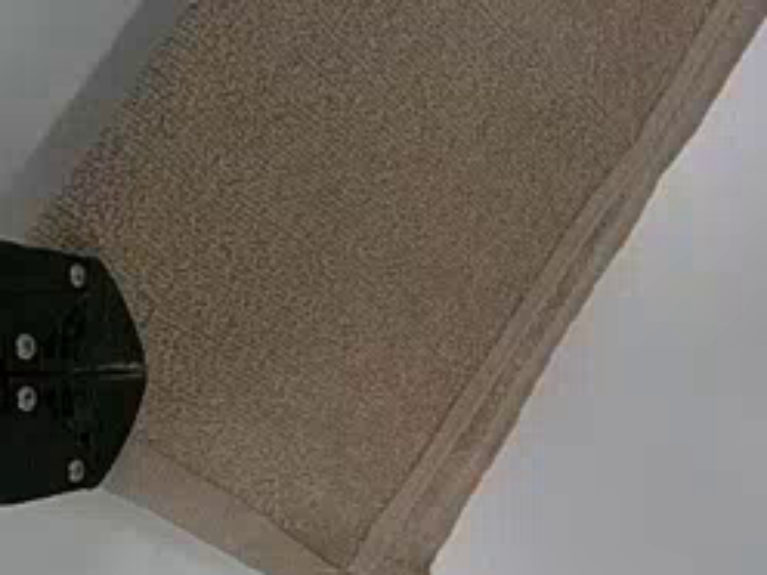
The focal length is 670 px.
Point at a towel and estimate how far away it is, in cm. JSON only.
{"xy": [369, 279], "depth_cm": 22.7}
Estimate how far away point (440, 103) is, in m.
0.223
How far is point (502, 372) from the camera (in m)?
0.250
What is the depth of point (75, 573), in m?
0.213
